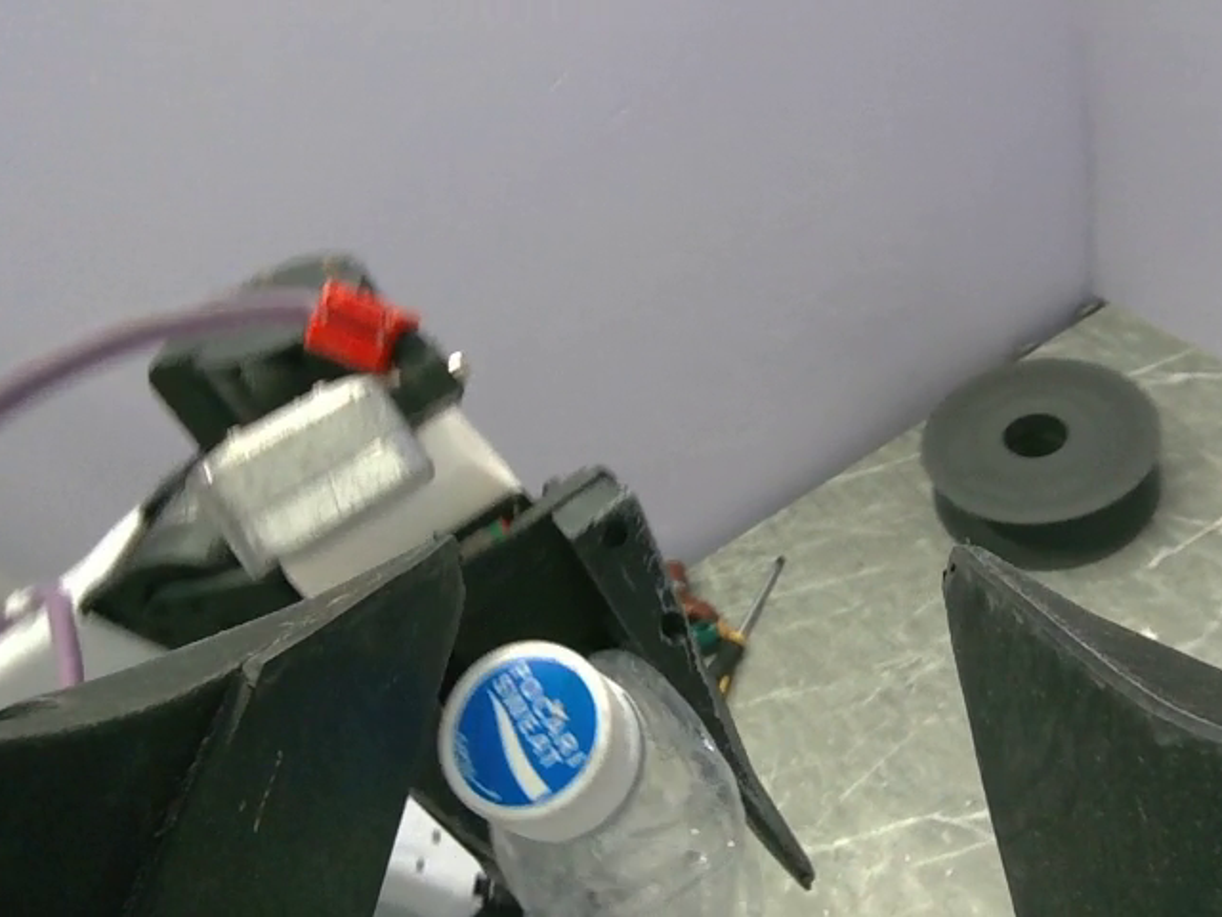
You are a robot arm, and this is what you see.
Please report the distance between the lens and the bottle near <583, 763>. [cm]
It's 13.6 centimetres away.
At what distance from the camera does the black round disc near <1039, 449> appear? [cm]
73.1 centimetres from the camera.
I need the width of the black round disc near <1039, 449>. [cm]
I'd say 18.9 centimetres.
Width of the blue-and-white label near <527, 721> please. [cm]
2.4 centimetres wide.
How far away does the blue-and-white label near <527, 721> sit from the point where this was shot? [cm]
I'd estimate 13.8 centimetres.
